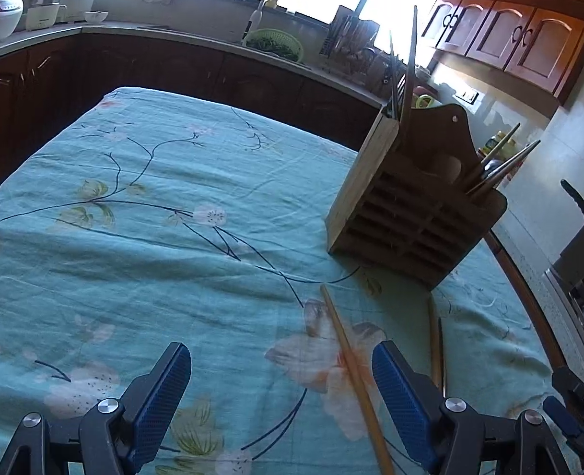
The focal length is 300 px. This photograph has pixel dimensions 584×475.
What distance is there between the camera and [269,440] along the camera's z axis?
133mm

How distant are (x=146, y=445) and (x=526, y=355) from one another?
0.460 metres

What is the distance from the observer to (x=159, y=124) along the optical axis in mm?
351

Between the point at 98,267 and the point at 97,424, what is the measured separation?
14.3cm

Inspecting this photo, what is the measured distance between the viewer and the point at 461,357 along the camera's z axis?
0.808 feet

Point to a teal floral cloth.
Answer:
(162, 246)

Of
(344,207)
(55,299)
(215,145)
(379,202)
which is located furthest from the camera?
(215,145)

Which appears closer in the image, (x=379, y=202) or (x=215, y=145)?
(x=379, y=202)

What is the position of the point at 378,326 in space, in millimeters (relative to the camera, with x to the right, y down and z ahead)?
(73, 73, 234)

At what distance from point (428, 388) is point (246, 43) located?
1.522 metres

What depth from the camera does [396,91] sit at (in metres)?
0.225

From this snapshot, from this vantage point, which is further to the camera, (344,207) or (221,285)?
(344,207)

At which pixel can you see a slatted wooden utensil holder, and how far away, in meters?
(412,207), 0.248 meters

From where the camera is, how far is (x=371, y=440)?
0.152 meters

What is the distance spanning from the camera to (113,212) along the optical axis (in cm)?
20.9

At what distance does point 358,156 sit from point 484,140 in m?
1.358

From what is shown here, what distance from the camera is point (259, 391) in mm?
154

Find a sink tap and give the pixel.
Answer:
(255, 20)

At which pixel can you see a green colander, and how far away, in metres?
(274, 42), 1.246 metres

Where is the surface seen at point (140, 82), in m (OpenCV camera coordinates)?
(-0.640, -0.693, 1.031)

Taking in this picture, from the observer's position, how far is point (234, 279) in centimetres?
21.0
